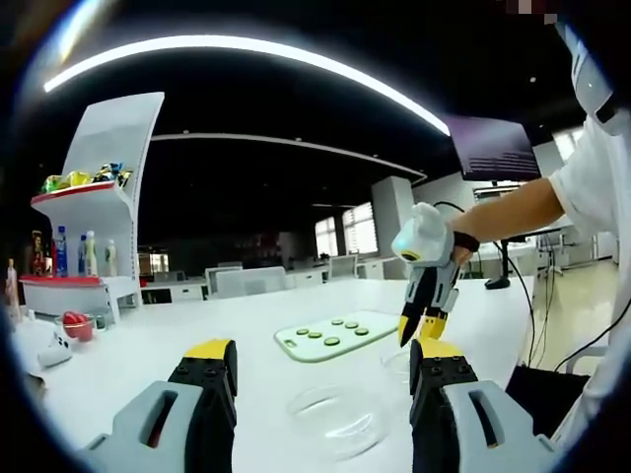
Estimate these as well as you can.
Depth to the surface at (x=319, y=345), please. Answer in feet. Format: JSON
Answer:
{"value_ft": 1.2}
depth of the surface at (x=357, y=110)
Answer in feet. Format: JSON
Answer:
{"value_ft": 8.4}
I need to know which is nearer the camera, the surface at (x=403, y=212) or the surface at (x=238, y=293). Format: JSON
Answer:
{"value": "surface at (x=238, y=293)"}
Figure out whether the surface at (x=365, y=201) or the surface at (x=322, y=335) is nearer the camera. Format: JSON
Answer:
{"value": "surface at (x=322, y=335)"}
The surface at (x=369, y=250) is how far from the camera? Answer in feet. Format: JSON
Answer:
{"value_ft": 18.0}
